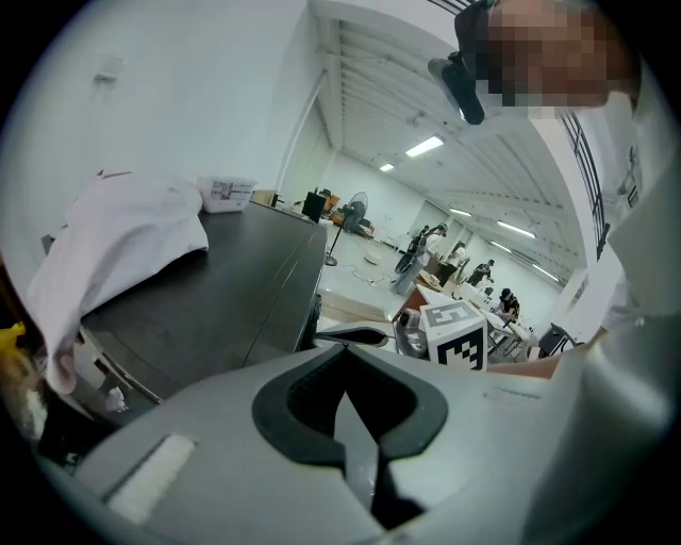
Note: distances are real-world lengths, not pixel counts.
The spot at pixel (231, 135) and the spot at pixel (338, 132) are 12.6 feet apart.
The image puts the spot at pixel (477, 252) at a depth of 14.6 feet.
From where the picture was taken, the spot at pixel (338, 132) is about 11.3 feet away.
Of the spot at pixel (348, 298) and the spot at pixel (317, 133), nearest the camera position is the spot at pixel (348, 298).
The camera depth at the spot at pixel (231, 135) is 2.5 feet.
